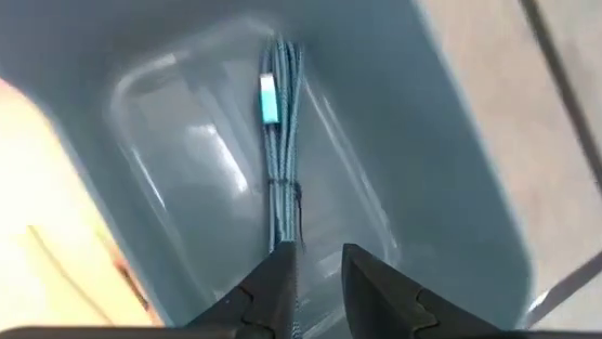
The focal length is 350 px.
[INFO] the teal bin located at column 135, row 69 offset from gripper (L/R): left: 9 cm
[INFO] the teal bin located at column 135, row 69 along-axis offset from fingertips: 10 cm
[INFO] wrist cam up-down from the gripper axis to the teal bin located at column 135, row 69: up: 5 cm
